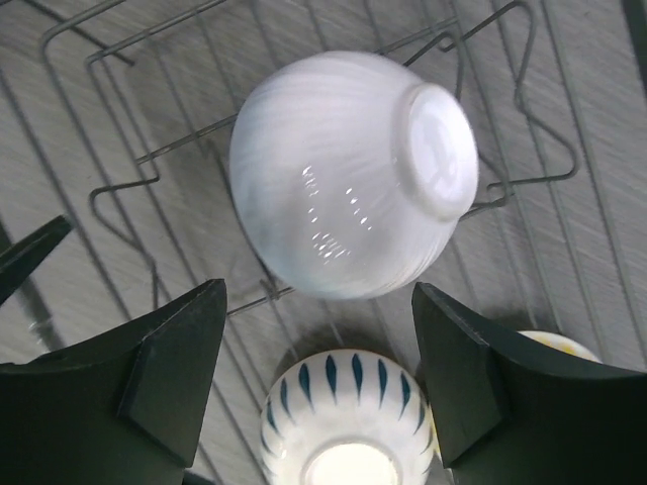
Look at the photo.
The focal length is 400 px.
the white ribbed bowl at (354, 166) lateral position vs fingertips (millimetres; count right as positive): 13
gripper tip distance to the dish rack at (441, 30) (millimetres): 190
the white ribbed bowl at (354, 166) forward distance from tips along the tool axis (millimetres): 32
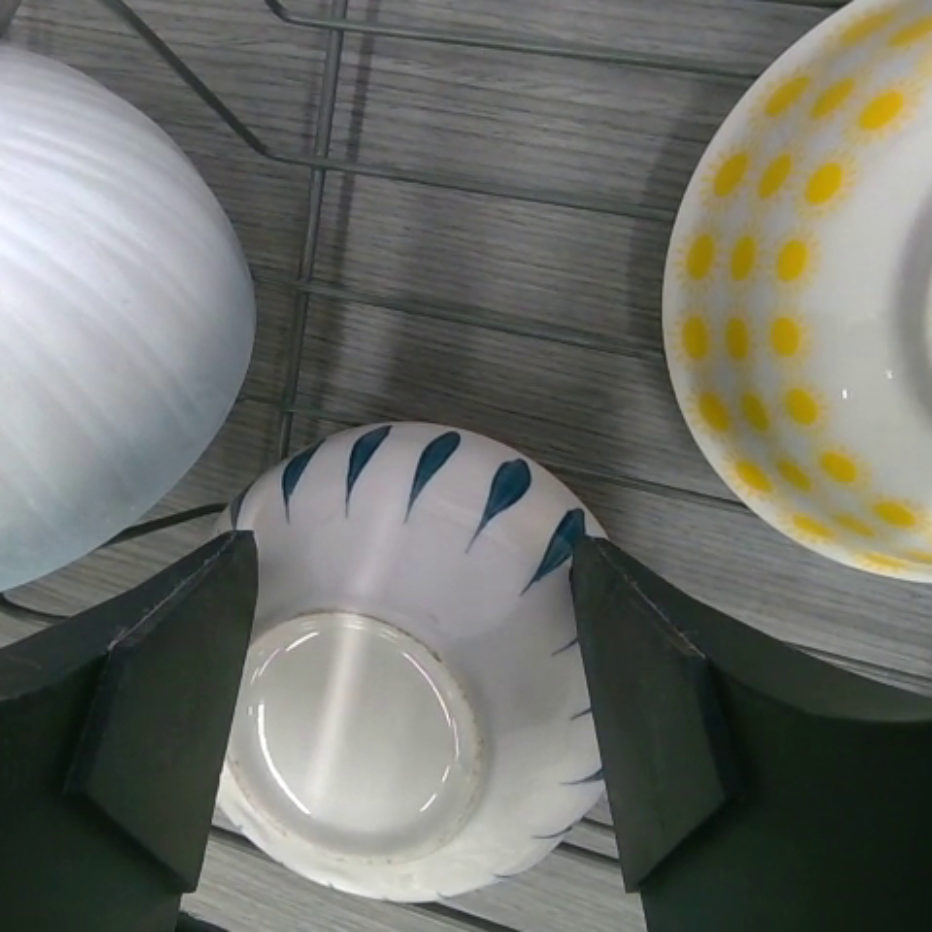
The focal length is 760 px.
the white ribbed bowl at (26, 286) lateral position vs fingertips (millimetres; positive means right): -60
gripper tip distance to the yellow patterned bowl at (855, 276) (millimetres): 90
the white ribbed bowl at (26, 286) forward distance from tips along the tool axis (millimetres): 15
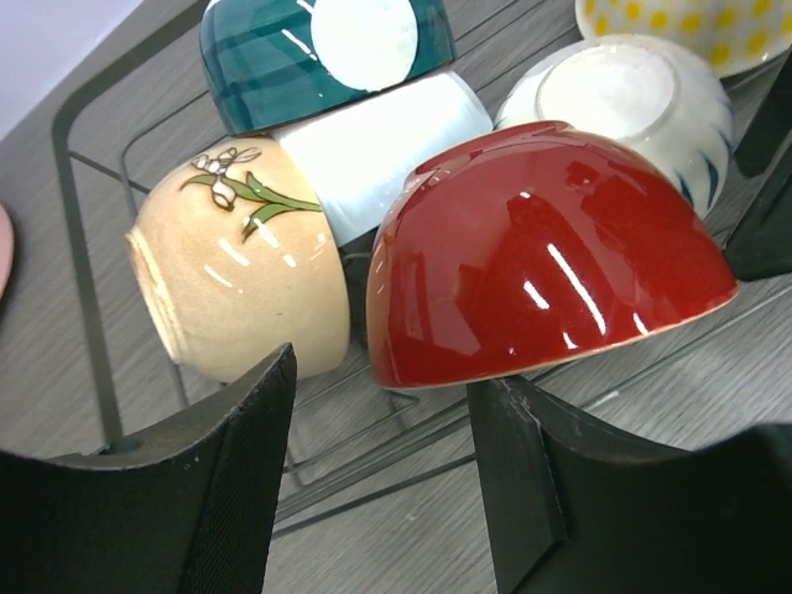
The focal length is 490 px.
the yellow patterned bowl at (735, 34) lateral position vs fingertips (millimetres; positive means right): 163
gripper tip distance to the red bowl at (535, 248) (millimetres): 56
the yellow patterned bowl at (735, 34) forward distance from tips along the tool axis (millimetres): 156
